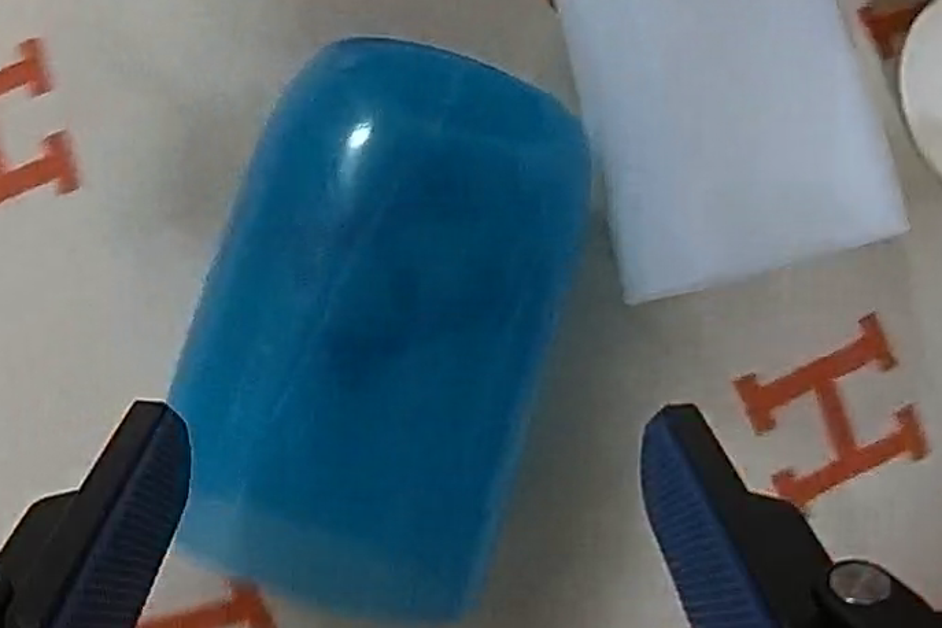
- Moving the white plastic cup seen at 741,151 horizontally to reach the blue cup seen at 368,343: right or left?
= left
- Given a 9 cm finger opening, is the blue cup seen at 368,343 narrow enough? Reply YES or NO.
= YES
- In screen terms, is the blue cup seen at 368,343 up or down from the white plastic cup seen at 741,151?
= down
